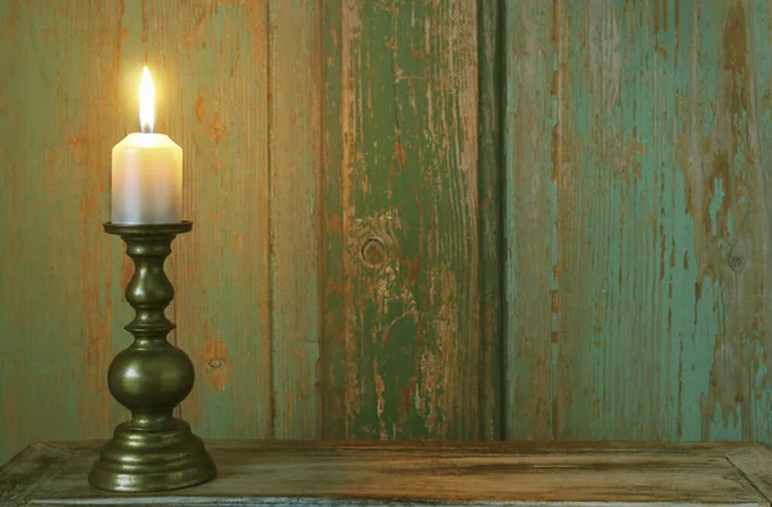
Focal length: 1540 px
Q: How far into the scene is the candlestick holder, counting from the camera, in metres?
A: about 1.14 m
Q: What's the depth to the candle flame, in metres?
A: about 1.17 m
Q: Please compute the straight-line distance between the candle flame @ (x=147, y=102) and the candlestick holder @ (x=151, y=381). I need it in metres.
A: about 0.21 m
Q: How far is the spot at pixel (x=354, y=116) from where the picture was taken, in metres?
A: about 1.34 m
Q: How far off is the spot at pixel (x=593, y=330) from the spot at pixel (x=103, y=103), in metres?
A: about 0.47 m
